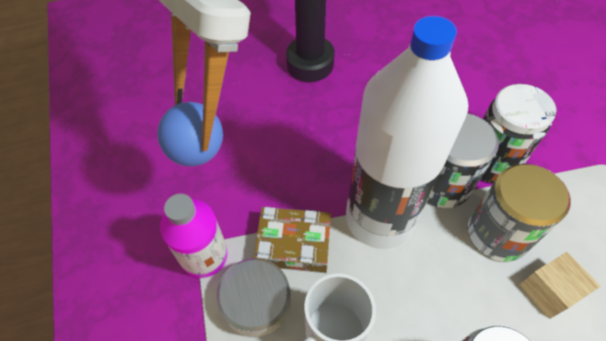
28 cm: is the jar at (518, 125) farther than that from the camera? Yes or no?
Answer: Yes
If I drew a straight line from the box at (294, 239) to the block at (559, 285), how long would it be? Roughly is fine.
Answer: 29 cm
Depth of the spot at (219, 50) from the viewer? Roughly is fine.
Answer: 37 cm
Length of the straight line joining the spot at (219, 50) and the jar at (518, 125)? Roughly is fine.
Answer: 35 cm
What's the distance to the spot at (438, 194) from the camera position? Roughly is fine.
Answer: 59 cm
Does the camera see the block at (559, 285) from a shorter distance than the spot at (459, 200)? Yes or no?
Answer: Yes
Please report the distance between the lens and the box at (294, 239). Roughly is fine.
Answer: 57 cm
